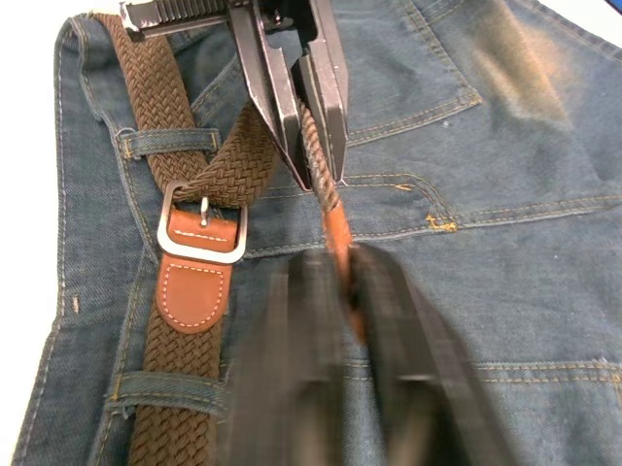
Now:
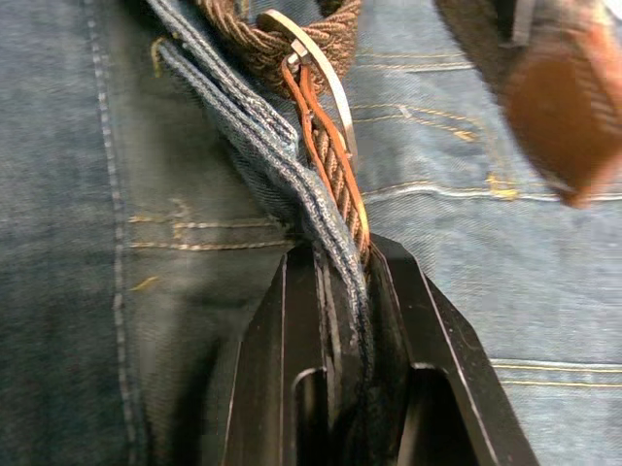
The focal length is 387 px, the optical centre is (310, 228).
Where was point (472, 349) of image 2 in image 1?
on the gripper
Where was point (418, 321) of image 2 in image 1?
on the gripper
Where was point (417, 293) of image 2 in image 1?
on the gripper
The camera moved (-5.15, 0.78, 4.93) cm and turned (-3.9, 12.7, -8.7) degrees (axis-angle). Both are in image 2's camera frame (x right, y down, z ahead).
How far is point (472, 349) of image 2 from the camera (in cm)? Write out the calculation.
Match in image 1: it moves with the camera, so can't triangulate
Depth by eye ≈ 6.2 cm
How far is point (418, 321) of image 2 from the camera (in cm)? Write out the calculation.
Match in image 1: it moves with the camera, so can't triangulate
Depth by eye ≈ 6.3 cm
